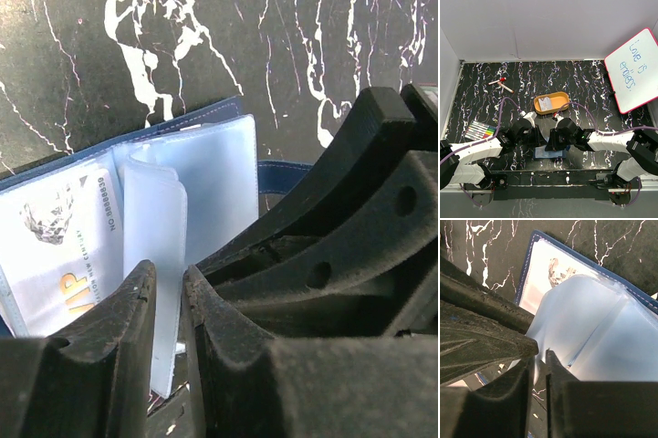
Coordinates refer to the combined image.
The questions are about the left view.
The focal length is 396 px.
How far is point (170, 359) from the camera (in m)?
0.157
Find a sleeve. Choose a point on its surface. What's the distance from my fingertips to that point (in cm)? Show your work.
Where the fingertips would meet: at (167, 269), depth ~ 14.9 cm
Sleeve: at (154, 228), depth ~ 15.3 cm
Ahead = object depth - fingertip depth = 15.3 - 14.9 = 0.4 cm
Right of the fingertips ~ -0.5 cm
Down from the fingertips ~ -1.5 cm
Straight-line distance = sqrt(ahead**2 + right**2 + down**2) = sqrt(0.4**2 + (-0.5)**2 + (-1.5)**2) = 1.6 cm
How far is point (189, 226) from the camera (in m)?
0.189
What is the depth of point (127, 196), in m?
0.163
